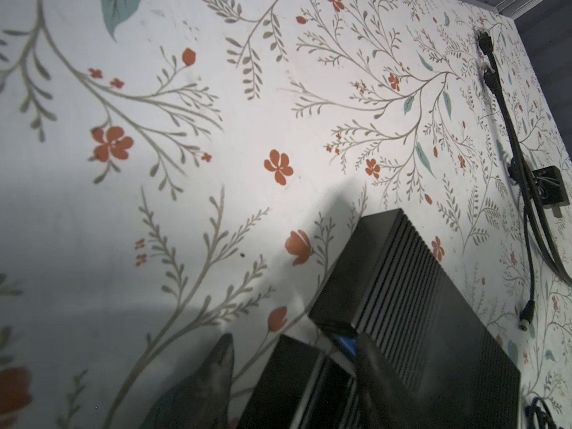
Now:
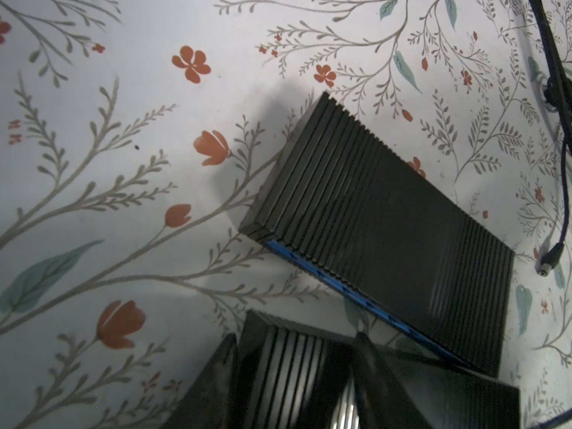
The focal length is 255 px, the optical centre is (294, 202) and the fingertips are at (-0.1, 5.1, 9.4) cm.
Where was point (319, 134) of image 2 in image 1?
[395, 247]
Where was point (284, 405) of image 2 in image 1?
out of view
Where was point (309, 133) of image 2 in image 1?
[388, 246]
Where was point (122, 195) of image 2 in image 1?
[233, 306]
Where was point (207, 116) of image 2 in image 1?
[294, 217]
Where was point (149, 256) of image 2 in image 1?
[256, 365]
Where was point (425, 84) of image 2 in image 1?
[437, 170]
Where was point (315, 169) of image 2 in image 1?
[392, 277]
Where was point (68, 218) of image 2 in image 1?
[190, 337]
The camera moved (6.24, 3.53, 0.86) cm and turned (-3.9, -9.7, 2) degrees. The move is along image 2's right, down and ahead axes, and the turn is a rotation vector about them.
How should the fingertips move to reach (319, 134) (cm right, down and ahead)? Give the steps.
Match in image 1: (395, 247)
Lens distortion: small
Corrected for the turn = (395, 247) rotated by (3.9, 9.7, -2) degrees = (449, 228)
Shift in x = 449 - 319 = 130 px
Pixels from centre = 449 - 294 = 155 px
Depth = (focal length · move right - pixels from centre · move ahead) / shift = (255 · 6.24 - 155 · 0.86) / 130 = (1591.2 - 133.3) / 130 = 1457.9 / 130 = 11.2 cm
Right of the camera ≈ 1.1 cm
Down from the camera ≈ -2.8 cm
From the fingertips = (right, down, depth) - fingertips = (1.1, -2.8, 11.2) - (-0.1, 5.1, 9.4) = (1.2, -7.9, 1.8) cm
Between the fingers? no
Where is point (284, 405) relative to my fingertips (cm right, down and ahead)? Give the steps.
Match in image 1: out of view, so can't triangulate
Depth ≈ 8.2 cm
Right of the camera ≈ -0.3 cm
Down from the camera ≈ 6.1 cm
From the fingertips = (right, down, depth) - fingertips = (-0.3, 6.1, 8.2) - (-0.1, 5.1, 9.4) = (-0.2, 1.0, -1.2) cm
Between the fingers? yes
